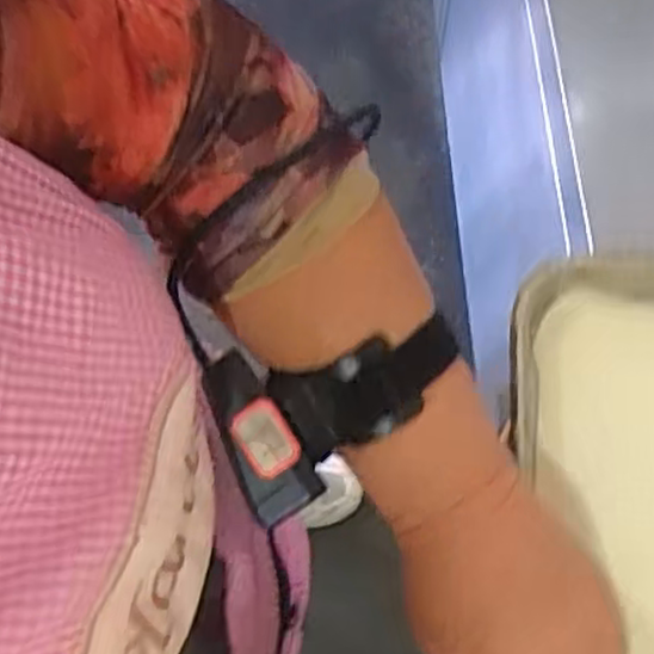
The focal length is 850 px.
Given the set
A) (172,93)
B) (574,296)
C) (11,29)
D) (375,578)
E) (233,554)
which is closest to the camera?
(11,29)

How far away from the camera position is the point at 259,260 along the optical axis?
0.334 metres

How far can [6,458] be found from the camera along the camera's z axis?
0.219 m

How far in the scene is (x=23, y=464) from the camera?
22.3 cm

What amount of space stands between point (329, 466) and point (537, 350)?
34.26 inches

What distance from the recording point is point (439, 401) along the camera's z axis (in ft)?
1.163

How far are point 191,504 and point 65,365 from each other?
3.78 inches

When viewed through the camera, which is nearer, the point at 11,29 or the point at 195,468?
the point at 11,29

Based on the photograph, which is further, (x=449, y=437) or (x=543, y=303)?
(x=543, y=303)

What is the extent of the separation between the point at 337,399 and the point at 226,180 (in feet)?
0.329

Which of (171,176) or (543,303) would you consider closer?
(171,176)

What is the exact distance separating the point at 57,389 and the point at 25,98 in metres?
0.092

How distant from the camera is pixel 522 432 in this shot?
0.399 meters

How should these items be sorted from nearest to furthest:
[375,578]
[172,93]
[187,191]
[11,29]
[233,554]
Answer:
[11,29]
[172,93]
[187,191]
[233,554]
[375,578]

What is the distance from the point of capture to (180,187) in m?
0.334

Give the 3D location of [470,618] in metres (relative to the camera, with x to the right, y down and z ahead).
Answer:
(0.054, 0.107, 0.335)

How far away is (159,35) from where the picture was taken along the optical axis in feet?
0.957

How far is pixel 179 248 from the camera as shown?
35.3 centimetres

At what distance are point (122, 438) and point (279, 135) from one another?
135mm

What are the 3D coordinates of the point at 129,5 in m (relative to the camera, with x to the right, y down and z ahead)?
(-0.068, -0.110, 0.283)

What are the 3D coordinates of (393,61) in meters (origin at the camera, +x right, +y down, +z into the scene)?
(0.137, -0.548, 1.705)

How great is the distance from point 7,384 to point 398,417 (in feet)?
0.560

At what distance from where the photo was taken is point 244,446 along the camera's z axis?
1.178 ft
